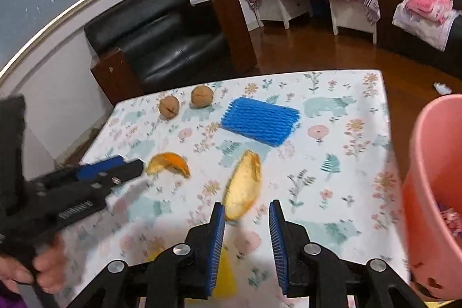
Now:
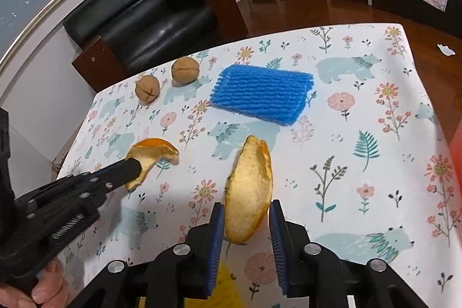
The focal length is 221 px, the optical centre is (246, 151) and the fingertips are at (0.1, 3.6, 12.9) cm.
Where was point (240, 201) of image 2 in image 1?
[235, 194]
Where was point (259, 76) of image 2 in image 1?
[259, 108]
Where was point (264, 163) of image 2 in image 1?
[255, 169]
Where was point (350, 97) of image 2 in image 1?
[326, 129]
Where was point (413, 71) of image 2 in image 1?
[380, 110]
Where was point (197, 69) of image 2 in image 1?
[211, 96]
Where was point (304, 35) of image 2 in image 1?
[298, 78]
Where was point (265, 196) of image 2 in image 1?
[254, 192]
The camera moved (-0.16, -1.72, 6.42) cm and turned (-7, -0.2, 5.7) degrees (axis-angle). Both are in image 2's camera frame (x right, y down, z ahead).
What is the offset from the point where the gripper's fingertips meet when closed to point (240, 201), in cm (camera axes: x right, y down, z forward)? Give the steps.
In image 1: (235, 194)
Lens distortion: small
With the camera's turn undone = (235, 194) rotated by (7, 0.2, -5.7) degrees = (239, 167)
Disparity in y = 167 − 201 = -34 px
Pixels from centre = 167 − 151 = 16 px
Depth = (focal length × move down − pixels from centre × move ahead) ÷ disparity = (221 × (-1.72) − 16 × 6.42) ÷ (-34) = (-380.12 − 102.72) ÷ (-34) = -482.84 ÷ (-34) = 14.2 cm
Right of the camera = (x − centre x) × depth ÷ focal length = (240 − 246) × 14.2 ÷ 221 = -0.4 cm
Down from the camera = (y − centre y) × depth ÷ focal length = (201 − 151) × 14.2 ÷ 221 = 3.2 cm
From the fingertips = (right, down, depth) − fingertips = (-0.4, 3.2, 14.2) − (0.1, 3.6, 12.9) = (-0.5, -0.4, 1.3) cm
Would closing now pinch that exact spot? maybe
